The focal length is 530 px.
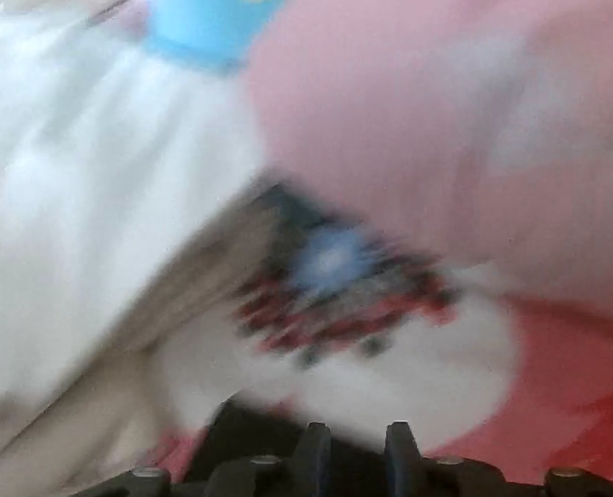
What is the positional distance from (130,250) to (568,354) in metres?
0.183

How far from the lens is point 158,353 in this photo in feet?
0.741

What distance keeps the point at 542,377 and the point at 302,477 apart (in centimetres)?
13.2

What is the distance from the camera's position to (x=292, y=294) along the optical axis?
0.259 meters

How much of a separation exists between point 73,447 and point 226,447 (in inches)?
2.82

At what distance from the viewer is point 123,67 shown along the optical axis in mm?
295

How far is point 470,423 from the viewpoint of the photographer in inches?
7.30

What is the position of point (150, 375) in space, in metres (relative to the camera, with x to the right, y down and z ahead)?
(-0.067, 0.052, 0.221)

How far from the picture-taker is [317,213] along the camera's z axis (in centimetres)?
29.9

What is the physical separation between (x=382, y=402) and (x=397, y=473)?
4.35 inches

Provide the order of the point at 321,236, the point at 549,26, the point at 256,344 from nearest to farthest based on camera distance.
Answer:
the point at 549,26 < the point at 256,344 < the point at 321,236

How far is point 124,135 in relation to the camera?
251 mm

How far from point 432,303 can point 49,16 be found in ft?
1.046

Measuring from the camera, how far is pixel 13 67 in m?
0.284

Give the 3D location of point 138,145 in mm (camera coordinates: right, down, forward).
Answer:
(-80, -50, 248)

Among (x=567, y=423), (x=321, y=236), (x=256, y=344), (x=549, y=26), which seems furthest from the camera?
(x=321, y=236)

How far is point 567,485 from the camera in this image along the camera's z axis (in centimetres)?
7.8

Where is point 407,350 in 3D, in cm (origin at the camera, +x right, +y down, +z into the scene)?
(4.1, 4.2, 21.9)

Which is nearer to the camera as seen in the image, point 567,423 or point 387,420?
point 567,423

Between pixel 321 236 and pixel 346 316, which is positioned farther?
pixel 321 236

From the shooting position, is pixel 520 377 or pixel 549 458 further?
pixel 520 377

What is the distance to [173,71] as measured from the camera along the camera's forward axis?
0.289m

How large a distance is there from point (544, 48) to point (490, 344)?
0.118 metres
